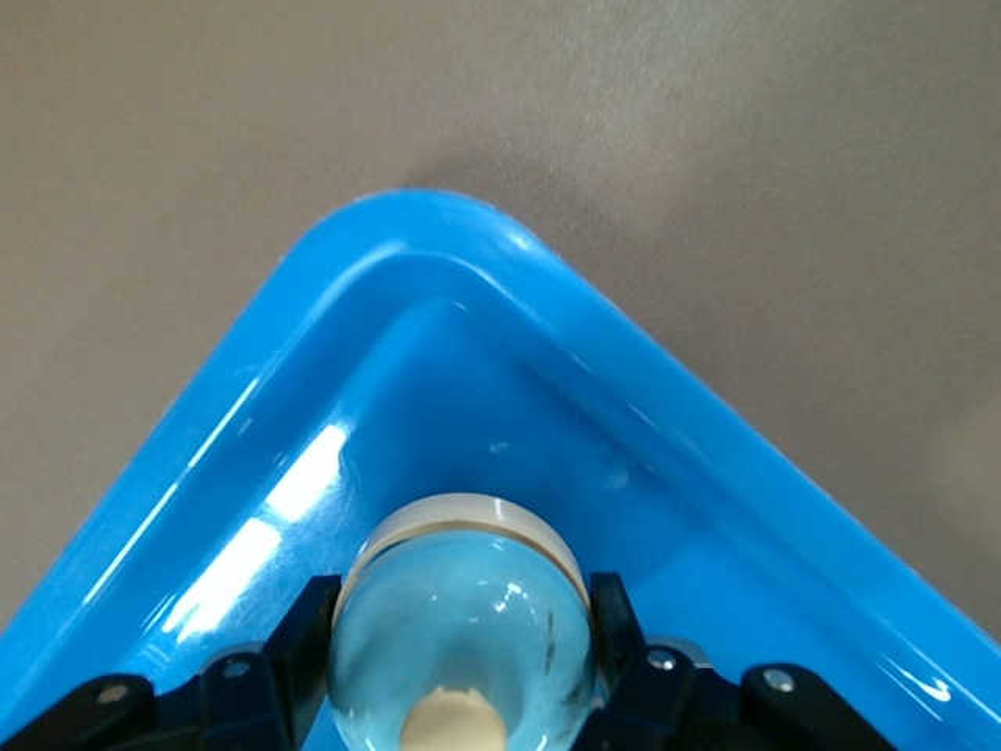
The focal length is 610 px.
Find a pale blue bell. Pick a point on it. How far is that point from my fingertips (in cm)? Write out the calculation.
Where the fingertips would meet: pixel (463, 598), depth ≈ 16.4 cm
Pale blue bell: pixel (460, 603), depth ≈ 11.6 cm
Ahead = object depth − fingertip depth = 11.6 − 16.4 = -4.8 cm
Right of the fingertips ≈ 0.3 cm
Down from the fingertips ≈ -1.7 cm
Distance = √(ahead² + right² + down²) = √((-4.8)² + 0.3² + (-1.7)²) = 5.1 cm
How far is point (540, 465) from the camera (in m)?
0.164
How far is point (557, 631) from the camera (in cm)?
12.0
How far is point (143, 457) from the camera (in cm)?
13.4
